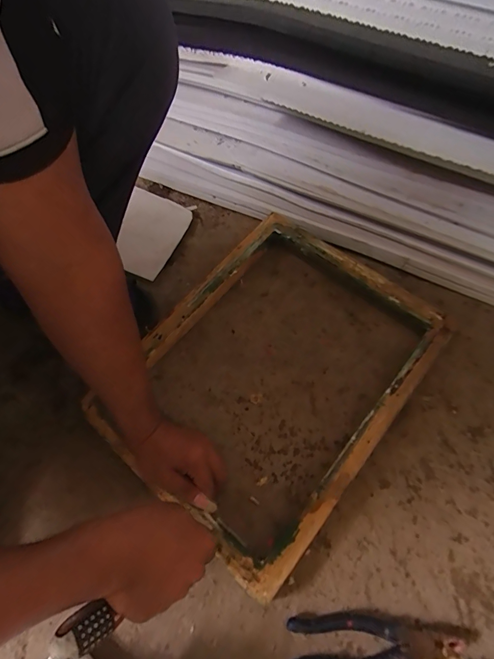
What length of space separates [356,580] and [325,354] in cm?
29.4

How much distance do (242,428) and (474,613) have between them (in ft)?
1.126

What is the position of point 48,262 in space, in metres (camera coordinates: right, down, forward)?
(-0.159, -0.054, 0.287)

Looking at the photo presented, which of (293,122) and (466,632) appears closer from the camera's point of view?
(466,632)

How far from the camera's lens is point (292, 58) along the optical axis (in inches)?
18.54

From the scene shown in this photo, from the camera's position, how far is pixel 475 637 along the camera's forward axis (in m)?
0.397

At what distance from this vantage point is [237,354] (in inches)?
22.17

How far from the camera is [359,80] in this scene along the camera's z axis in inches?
17.36

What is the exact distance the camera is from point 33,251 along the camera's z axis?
11.03 inches

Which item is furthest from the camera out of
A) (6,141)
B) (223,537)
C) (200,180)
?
(200,180)

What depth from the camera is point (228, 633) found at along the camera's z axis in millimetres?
412

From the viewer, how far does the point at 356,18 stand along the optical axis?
0.411 meters

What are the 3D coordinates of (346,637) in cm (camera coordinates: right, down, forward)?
(11.4, 35.2, 40.3)

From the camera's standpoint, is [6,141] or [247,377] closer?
[6,141]

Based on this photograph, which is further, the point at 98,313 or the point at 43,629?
the point at 43,629

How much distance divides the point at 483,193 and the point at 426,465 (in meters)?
0.375

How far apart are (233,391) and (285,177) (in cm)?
35.9

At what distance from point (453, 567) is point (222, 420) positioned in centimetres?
33.9

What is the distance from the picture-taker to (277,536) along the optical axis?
44.8 centimetres

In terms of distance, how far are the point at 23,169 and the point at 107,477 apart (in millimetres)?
403

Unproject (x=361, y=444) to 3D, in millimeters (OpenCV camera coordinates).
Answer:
(148, 148, 458)

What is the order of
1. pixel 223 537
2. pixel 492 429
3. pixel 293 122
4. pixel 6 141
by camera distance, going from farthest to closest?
pixel 293 122 → pixel 492 429 → pixel 223 537 → pixel 6 141

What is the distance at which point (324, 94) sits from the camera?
0.468m
